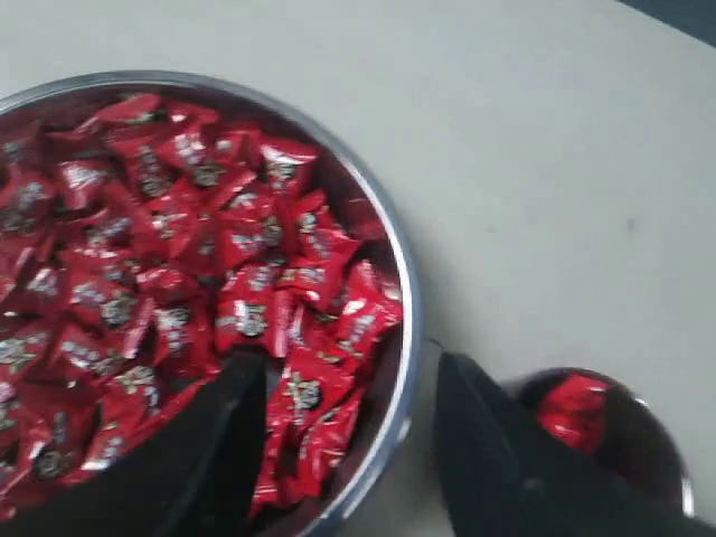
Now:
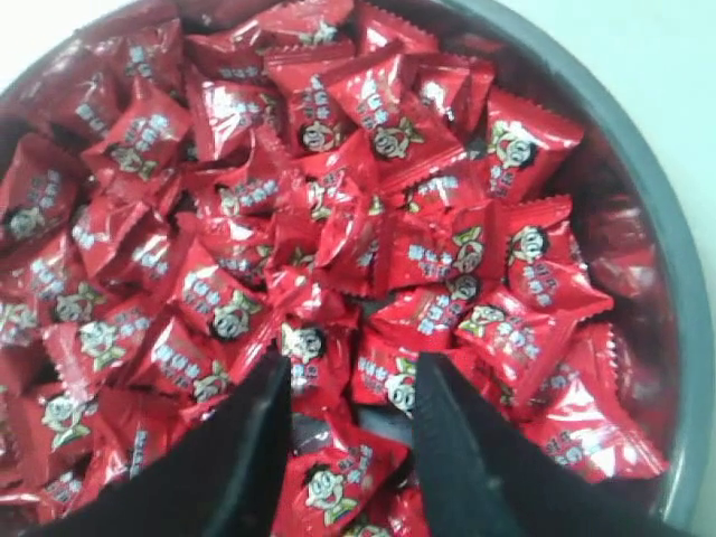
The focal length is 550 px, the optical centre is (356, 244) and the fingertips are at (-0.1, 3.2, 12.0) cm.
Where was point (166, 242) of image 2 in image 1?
[51, 273]
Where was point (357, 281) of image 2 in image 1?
[202, 266]
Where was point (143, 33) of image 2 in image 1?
[13, 132]
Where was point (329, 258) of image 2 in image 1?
[179, 252]
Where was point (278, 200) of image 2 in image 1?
[133, 229]
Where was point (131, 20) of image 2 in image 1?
[3, 125]
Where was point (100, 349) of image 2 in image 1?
[13, 357]
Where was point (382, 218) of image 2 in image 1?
[209, 220]
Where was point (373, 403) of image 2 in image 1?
[232, 343]
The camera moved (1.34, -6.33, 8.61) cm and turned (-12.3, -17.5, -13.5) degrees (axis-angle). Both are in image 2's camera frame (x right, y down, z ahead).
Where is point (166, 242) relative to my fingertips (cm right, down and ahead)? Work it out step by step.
Same point in image 1: (51, 273)
Lens distortion: small
Corrected for the turn = (51, 273) rotated by (12.3, 17.5, 13.5) degrees = (254, 110)
Parallax in y = 110 - 242 = -132 px
Pixels from centre = 110 - 244 = -134 px
Depth = (focal length * move down - pixels from centre * move ahead) / parallax = (550 * (-6.33) - (-134) * 8.61) / (-132) = (-3481.5 - (-1153.74)) / (-132) = -2327.76 / (-132) = 17.6 cm
Right of the camera = (x - centre x) * depth / focal length = (166 - 356) * 17.6 / 550 = -6.1 cm
Down from the camera = (y - centre y) * depth / focal length = (242 - 244) * 17.6 / 550 = -0.1 cm
Offset = (right, down, depth) - fingertips = (-6.1, -0.1, 17.6) - (-0.1, 3.2, 12.0) = (-6.0, -3.3, 5.6) cm
Would closing now pinch that exact spot? no
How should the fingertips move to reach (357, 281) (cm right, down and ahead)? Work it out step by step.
Same point in image 1: (202, 266)
Lens distortion: small
Corrected for the turn = (202, 266) rotated by (12.3, 17.5, 13.5) degrees = (385, 132)
Parallax in y = 132 - 281 = -149 px
Pixels from centre = 132 - 244 = -112 px
Depth = (focal length * move down - pixels from centre * move ahead) / parallax = (550 * (-6.33) - (-112) * 8.61) / (-149) = (-3481.5 - (-964.32)) / (-149) = -2517.18 / (-149) = 16.9 cm
Right of the camera = (x - centre x) * depth / focal length = (357 - 356) * 16.9 / 550 = 0.0 cm
Down from the camera = (y - centre y) * depth / focal length = (281 - 244) * 16.9 / 550 = 1.1 cm
Offset = (right, down, depth) - fingertips = (0.0, 1.1, 16.9) - (-0.1, 3.2, 12.0) = (0.1, -2.1, 4.9) cm
Would closing now pinch that exact spot? no
